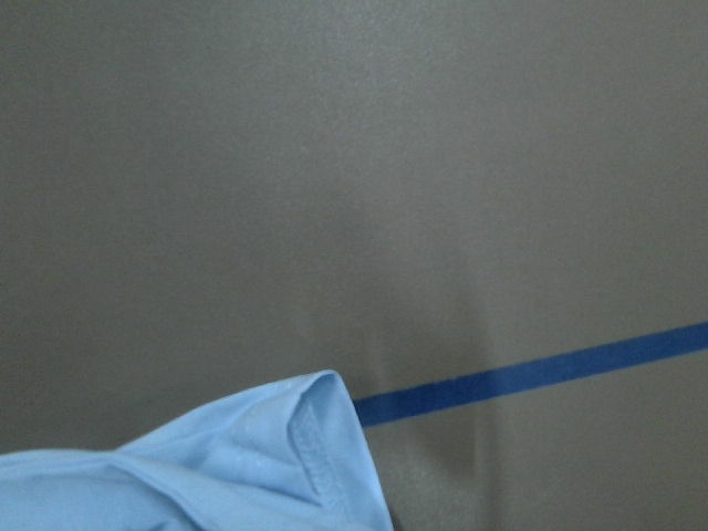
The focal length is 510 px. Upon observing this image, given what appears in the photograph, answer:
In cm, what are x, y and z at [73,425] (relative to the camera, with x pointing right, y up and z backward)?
(-8.8, -5.0, -15.9)

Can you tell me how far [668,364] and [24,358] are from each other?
0.22 meters

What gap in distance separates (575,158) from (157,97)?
14.4 cm

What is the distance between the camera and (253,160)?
16.7 cm

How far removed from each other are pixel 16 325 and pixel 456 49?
0.553ft

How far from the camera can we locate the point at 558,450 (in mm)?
180

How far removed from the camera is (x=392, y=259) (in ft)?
0.56

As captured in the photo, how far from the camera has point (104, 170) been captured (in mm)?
160

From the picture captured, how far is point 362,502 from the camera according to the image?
0.535 feet

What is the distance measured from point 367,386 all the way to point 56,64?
0.468ft

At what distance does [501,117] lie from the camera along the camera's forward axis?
179 mm

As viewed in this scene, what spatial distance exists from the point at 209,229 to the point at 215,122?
0.114 ft

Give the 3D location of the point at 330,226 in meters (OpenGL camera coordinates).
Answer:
(-0.008, 0.012, -0.170)

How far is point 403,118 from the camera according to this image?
17.4 centimetres

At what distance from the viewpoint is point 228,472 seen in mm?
158

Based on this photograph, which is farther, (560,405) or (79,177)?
(560,405)

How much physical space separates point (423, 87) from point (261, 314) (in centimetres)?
9.4

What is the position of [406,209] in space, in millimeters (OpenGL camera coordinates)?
(17, 18, -173)

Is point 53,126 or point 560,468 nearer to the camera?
point 53,126

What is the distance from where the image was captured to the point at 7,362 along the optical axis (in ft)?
0.51

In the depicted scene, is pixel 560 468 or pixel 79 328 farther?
pixel 560 468
